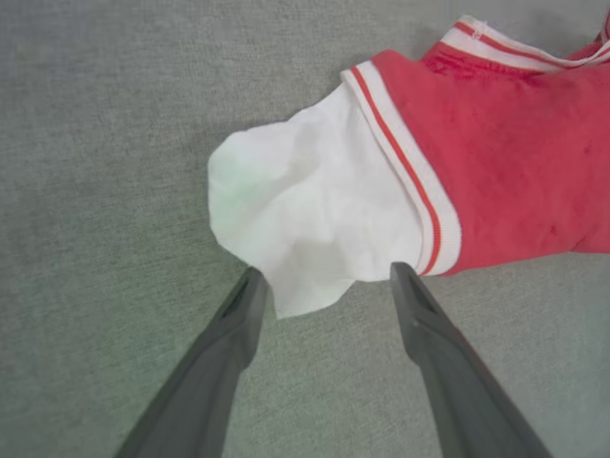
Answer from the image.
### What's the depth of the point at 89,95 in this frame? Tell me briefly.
The point at 89,95 sits 137 mm from the camera.

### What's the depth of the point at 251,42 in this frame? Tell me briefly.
The point at 251,42 sits 159 mm from the camera.

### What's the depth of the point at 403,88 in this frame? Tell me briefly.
The point at 403,88 sits 154 mm from the camera.

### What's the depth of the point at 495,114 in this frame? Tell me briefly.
The point at 495,114 sits 161 mm from the camera.

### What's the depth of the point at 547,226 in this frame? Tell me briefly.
The point at 547,226 sits 153 mm from the camera.

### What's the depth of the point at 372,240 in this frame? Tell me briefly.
The point at 372,240 sits 134 mm from the camera.

